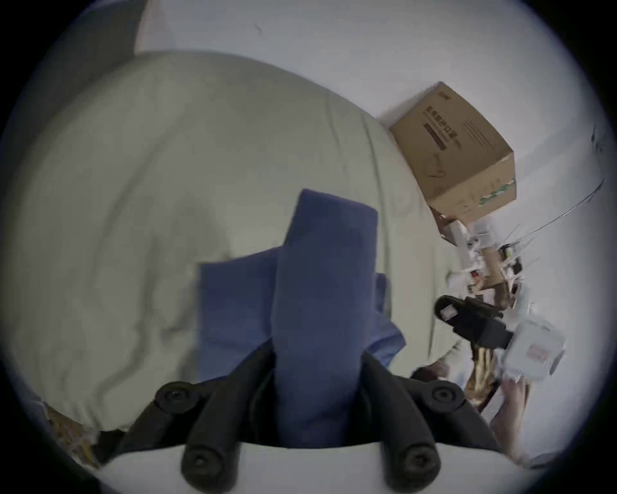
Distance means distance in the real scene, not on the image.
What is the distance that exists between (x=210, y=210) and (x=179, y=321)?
14.1 cm

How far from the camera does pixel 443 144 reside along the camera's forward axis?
622mm

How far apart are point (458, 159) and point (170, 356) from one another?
104.2 cm

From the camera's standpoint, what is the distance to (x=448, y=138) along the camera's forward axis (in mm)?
595

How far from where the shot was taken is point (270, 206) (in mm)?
262

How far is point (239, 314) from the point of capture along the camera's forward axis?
0.594 ft

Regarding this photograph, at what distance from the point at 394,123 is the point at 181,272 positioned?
1276 mm

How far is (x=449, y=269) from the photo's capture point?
59.9 cm

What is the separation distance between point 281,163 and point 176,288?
0.863ft

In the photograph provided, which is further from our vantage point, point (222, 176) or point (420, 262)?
point (420, 262)

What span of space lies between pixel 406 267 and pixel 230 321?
0.387m

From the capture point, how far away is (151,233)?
0.536ft

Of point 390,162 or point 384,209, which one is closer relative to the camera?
point 384,209

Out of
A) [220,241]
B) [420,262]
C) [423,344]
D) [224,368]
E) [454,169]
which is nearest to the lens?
[224,368]

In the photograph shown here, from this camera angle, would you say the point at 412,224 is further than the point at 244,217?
Yes

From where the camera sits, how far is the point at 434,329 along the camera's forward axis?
1.283ft

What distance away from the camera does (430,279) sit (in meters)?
0.459

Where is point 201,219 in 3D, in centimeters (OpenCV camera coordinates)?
(-13.5, -3.6, 20.3)

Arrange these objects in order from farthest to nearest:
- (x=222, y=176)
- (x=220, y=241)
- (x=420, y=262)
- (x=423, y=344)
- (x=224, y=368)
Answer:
1. (x=420, y=262)
2. (x=423, y=344)
3. (x=222, y=176)
4. (x=220, y=241)
5. (x=224, y=368)

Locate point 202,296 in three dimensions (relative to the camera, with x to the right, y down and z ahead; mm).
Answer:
(-116, 53, 175)

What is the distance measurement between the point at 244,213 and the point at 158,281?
0.141 metres

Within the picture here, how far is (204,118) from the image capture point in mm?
258

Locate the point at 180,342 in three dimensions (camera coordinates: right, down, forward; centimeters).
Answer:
(-13.5, 9.9, 14.4)
